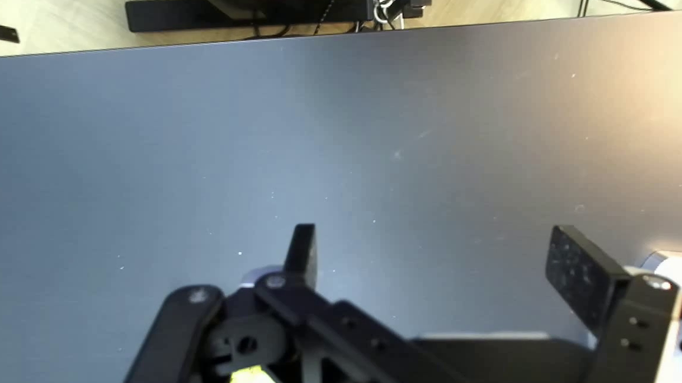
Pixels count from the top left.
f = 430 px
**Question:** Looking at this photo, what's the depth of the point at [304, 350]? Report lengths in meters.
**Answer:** Approximately 0.096 m.

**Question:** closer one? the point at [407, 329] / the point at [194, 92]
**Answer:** It looks like the point at [194, 92] is nearer.

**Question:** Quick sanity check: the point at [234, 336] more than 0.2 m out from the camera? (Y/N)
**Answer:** N

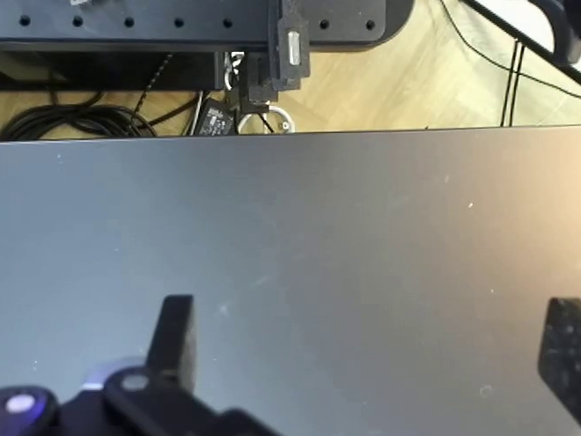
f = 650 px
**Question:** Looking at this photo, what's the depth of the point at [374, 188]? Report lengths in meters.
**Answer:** Approximately 0.469 m.

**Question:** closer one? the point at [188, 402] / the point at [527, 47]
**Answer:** It looks like the point at [188, 402] is nearer.

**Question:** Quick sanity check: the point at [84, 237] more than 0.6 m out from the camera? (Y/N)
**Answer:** N

